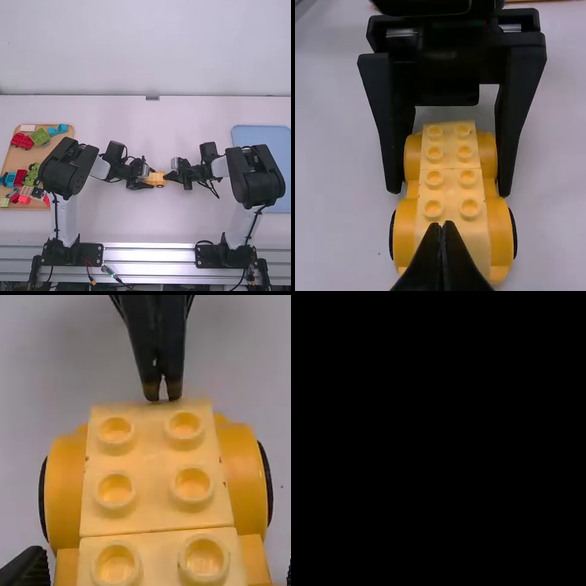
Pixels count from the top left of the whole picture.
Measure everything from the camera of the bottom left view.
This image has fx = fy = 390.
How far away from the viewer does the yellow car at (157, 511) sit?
3.2 in, roughly.
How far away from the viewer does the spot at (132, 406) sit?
3.9 in, roughly.
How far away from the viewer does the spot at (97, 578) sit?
2.8 in, roughly.
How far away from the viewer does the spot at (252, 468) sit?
3.7 in, roughly.
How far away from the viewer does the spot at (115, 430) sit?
3.8 in, roughly.
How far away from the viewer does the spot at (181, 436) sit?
3.5 in, roughly.
